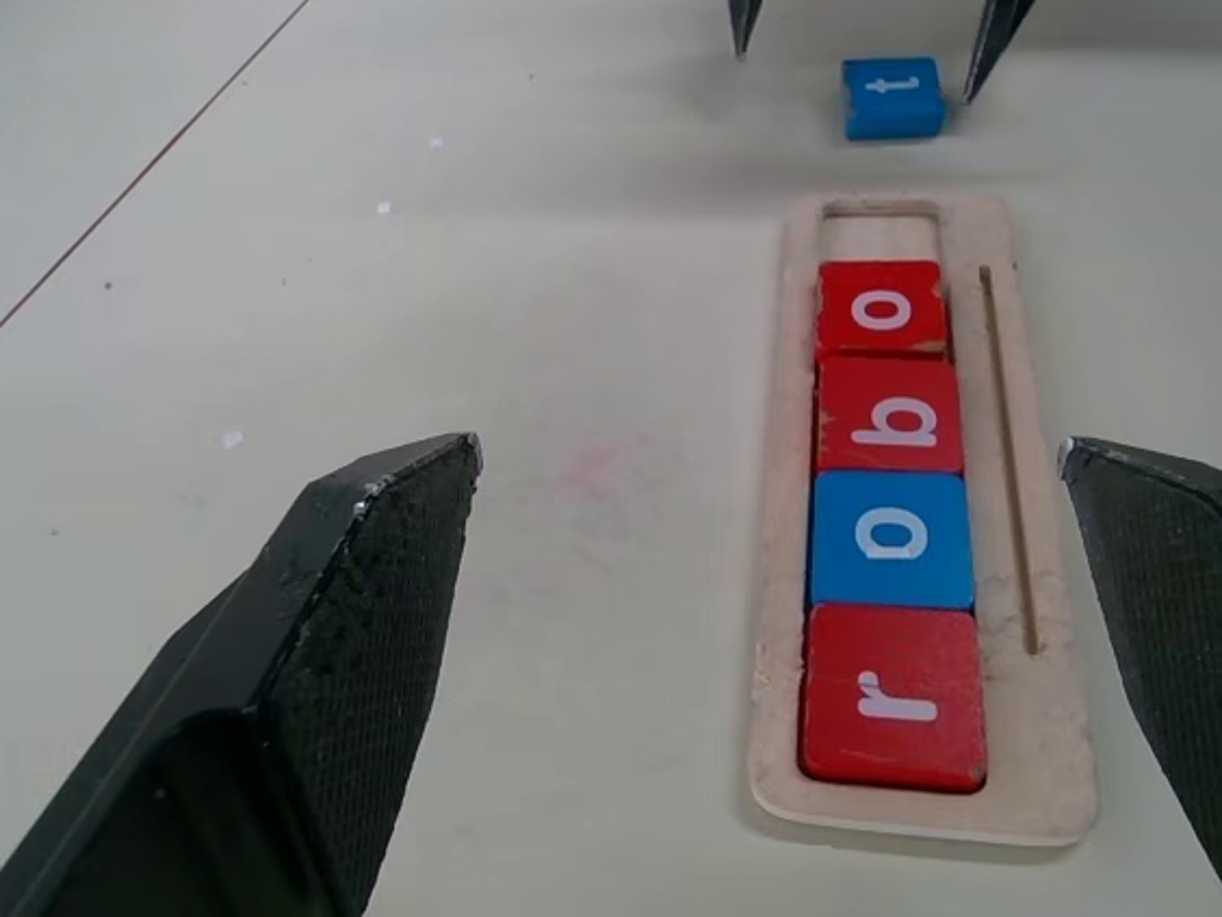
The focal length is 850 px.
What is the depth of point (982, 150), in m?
0.262
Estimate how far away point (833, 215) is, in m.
0.248
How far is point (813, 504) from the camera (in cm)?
18.3
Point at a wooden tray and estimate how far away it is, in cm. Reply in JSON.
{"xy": [1036, 798], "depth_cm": 14.6}
